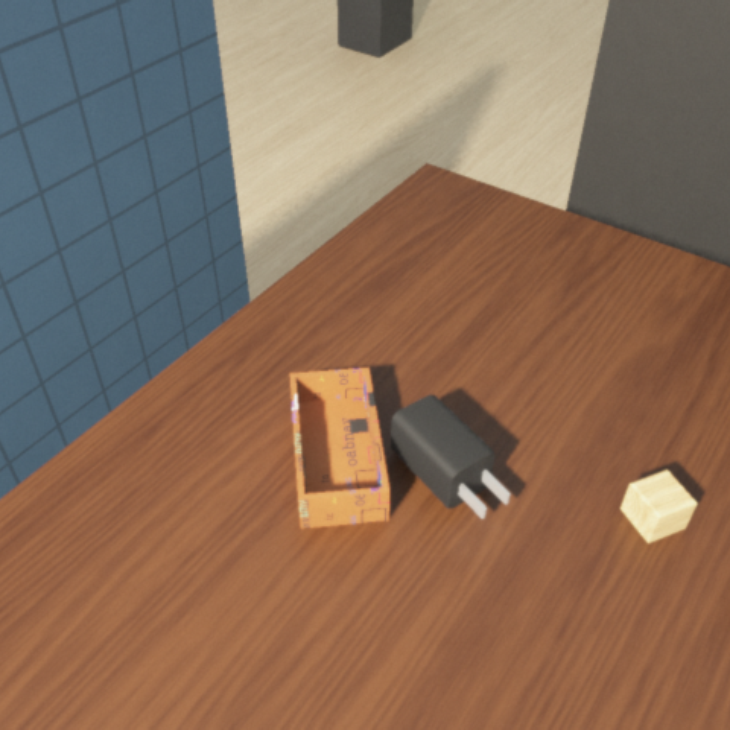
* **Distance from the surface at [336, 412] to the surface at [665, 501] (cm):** 14.8
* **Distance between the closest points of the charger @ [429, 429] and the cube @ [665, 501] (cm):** 4.9
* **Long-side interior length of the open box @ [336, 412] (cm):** 6.8
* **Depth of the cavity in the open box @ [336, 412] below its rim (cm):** 1.7
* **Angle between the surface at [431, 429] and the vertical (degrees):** 89
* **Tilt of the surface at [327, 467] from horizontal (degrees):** 0
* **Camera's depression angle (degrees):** 44
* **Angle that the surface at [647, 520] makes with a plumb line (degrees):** 0
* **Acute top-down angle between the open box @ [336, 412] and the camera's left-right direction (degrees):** 83
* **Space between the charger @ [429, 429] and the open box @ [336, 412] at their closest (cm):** 0.6
